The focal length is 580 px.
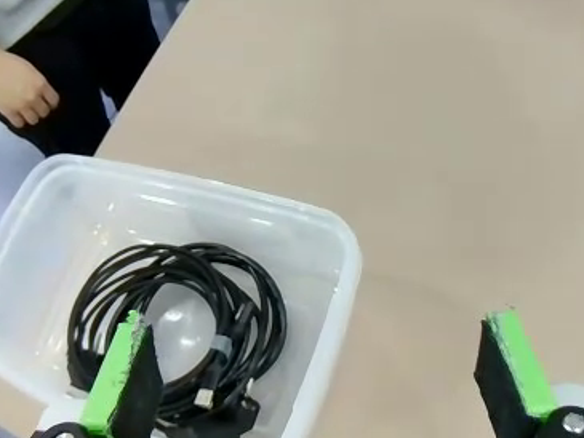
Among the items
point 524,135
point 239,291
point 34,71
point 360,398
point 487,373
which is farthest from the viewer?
point 34,71

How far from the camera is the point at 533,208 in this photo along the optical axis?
507 millimetres

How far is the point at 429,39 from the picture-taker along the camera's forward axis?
63.4cm

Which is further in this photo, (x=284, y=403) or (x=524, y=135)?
(x=524, y=135)

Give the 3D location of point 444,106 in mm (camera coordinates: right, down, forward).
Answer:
(158, -117, 583)

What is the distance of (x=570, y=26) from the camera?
1.953ft

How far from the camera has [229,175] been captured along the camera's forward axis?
60.7cm

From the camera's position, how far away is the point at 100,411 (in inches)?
4.42

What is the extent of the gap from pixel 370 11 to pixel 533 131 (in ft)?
0.852

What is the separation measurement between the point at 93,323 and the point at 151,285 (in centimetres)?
6.4

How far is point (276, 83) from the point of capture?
2.145ft

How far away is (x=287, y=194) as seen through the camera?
0.578 m

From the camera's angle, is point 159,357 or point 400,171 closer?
point 159,357

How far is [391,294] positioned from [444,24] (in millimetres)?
336

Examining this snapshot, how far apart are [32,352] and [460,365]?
0.401 m

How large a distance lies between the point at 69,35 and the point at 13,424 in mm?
649

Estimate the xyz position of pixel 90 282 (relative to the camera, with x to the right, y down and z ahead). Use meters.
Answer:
(-0.181, 0.058, 0.499)

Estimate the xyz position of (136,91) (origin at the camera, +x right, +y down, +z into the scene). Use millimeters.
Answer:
(-198, -159, 707)

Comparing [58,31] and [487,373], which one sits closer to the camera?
[487,373]

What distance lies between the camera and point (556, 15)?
1.997 ft

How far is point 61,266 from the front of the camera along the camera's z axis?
1.849ft

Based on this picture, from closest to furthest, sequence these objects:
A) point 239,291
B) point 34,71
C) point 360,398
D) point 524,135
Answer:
point 360,398 → point 239,291 → point 524,135 → point 34,71

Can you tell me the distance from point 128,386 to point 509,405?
8.4 cm
